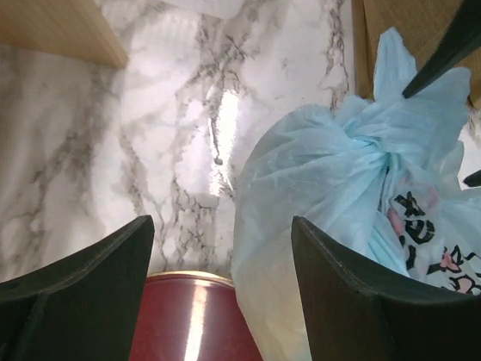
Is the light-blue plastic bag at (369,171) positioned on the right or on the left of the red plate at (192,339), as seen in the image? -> right
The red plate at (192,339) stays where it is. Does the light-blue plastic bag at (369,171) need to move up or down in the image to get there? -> down
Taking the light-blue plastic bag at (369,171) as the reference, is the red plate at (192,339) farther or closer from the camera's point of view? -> farther
